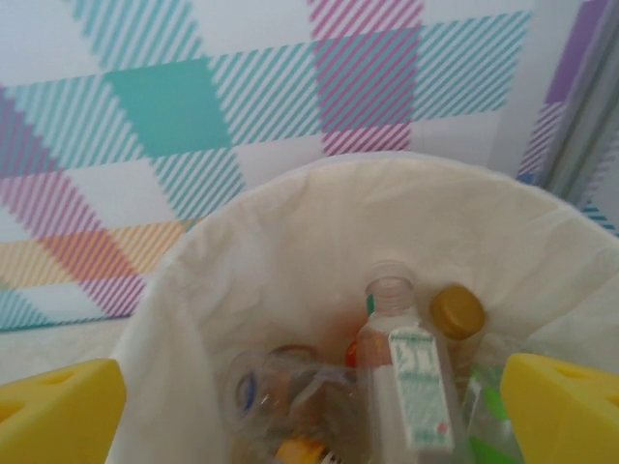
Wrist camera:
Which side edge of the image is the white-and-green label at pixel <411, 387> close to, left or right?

right

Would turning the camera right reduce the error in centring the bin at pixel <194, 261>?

no

